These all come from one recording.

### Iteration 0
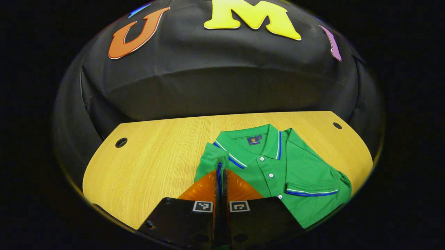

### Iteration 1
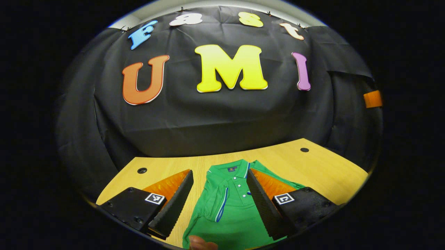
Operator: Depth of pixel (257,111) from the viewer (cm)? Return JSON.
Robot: {"result_cm": 52.0}
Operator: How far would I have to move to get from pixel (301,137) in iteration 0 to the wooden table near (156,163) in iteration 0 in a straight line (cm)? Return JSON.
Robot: {"result_cm": 36.4}
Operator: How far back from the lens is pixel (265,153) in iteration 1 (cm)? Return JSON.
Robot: {"result_cm": 51.1}
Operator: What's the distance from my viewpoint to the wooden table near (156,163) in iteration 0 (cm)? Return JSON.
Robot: {"result_cm": 19.6}
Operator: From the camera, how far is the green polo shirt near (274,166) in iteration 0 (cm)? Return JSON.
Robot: {"result_cm": 17.6}
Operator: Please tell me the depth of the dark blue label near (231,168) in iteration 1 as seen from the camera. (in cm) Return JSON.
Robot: {"result_cm": 40.5}
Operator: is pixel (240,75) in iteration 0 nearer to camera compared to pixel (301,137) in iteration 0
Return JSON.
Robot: {"result": false}
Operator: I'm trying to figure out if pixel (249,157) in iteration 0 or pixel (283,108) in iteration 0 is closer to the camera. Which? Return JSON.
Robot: {"result": "pixel (249,157) in iteration 0"}
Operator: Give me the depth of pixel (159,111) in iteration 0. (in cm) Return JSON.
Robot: {"result_cm": 36.0}
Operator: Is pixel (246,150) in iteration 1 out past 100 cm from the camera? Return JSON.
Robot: {"result": false}
